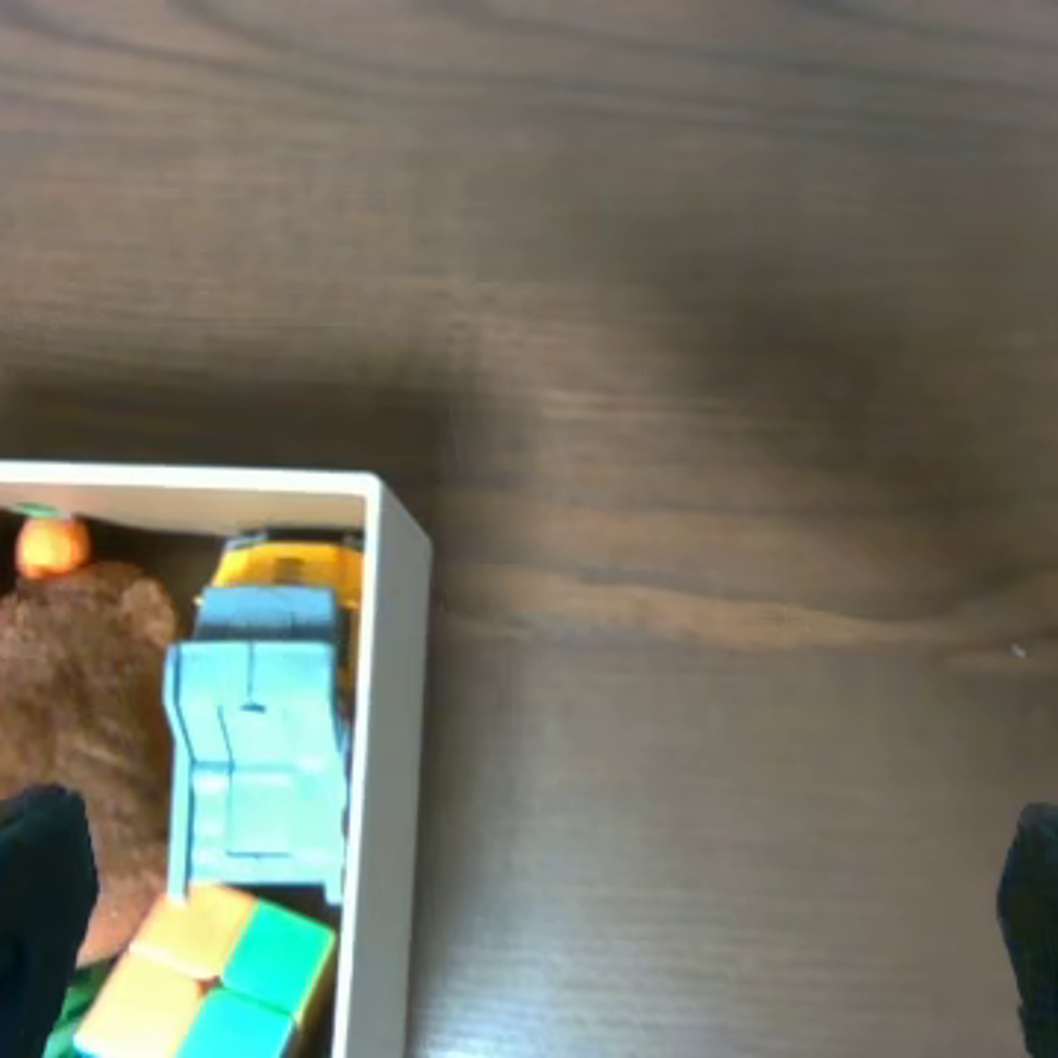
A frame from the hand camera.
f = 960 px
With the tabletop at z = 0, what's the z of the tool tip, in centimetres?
22.6 centimeters.
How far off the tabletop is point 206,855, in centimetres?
6.6 centimeters.
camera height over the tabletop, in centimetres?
32.5 centimeters.
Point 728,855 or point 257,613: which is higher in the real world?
Point 257,613.
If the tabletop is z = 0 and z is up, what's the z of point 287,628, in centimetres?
7.3 centimeters.
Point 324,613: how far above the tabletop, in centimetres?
7.1 centimeters.
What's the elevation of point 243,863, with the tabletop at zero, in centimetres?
6.6 centimeters.
